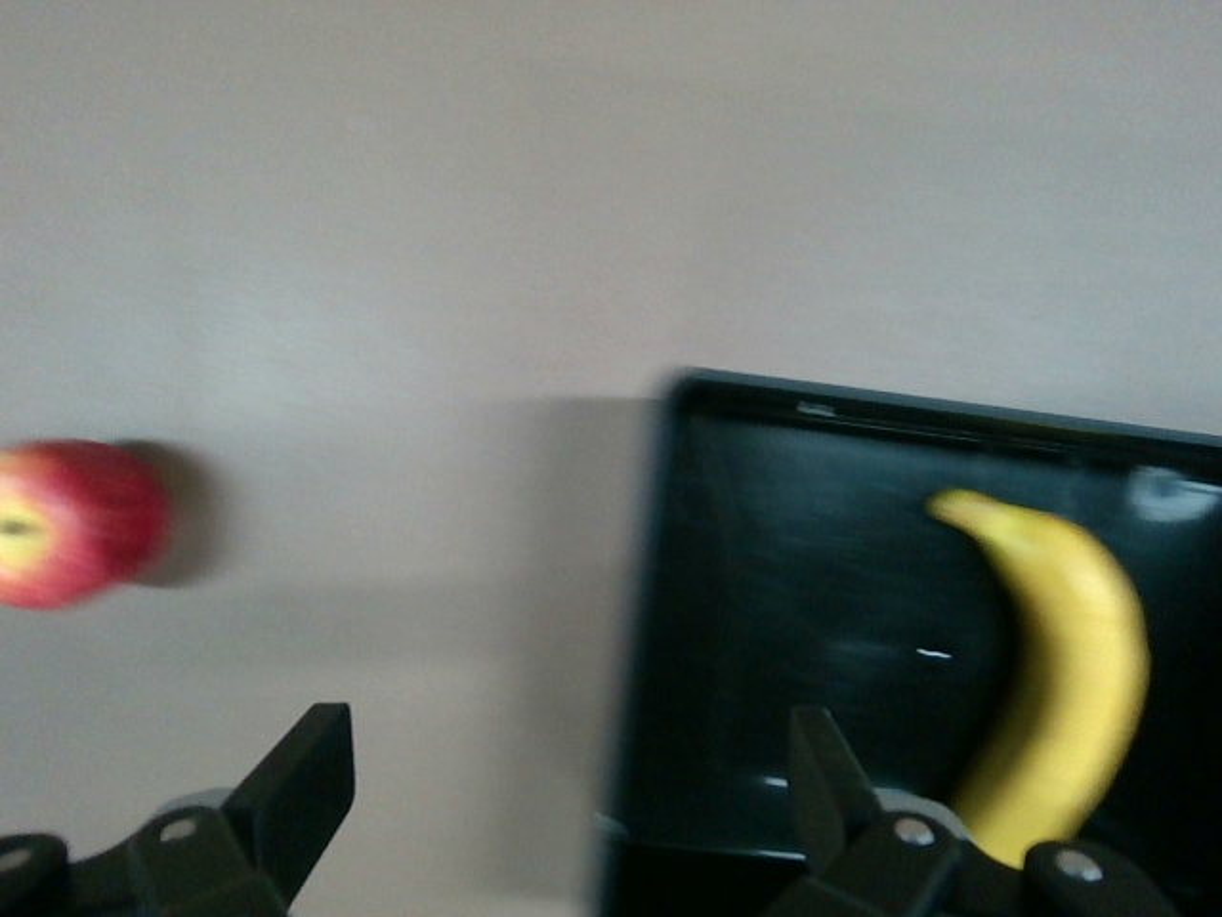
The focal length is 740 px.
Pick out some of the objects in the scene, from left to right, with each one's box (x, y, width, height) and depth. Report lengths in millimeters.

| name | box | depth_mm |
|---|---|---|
| red apple | [0, 439, 172, 170] | 292 |
| black plastic tray | [603, 373, 619, 540] | 350 |
| yellow banana | [928, 489, 221, 378] | 322 |

